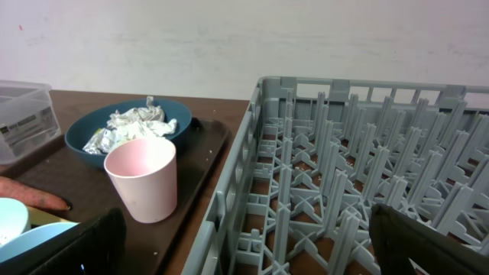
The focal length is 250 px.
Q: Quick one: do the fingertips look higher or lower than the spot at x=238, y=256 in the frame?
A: Higher.
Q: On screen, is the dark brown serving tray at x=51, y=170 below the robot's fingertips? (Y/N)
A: N.
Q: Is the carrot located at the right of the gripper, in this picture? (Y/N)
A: N.
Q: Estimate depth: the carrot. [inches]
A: 12.2 inches.
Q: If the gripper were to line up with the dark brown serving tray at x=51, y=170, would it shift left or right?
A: Left.
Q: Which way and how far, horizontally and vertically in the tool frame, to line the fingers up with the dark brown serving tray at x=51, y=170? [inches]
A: Left: 11.8 inches and down: 5.4 inches.
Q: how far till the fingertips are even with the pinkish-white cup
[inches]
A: 7.6 inches.
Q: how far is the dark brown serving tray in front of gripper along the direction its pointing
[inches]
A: 10.0 inches.
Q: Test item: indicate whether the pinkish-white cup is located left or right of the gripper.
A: Left.
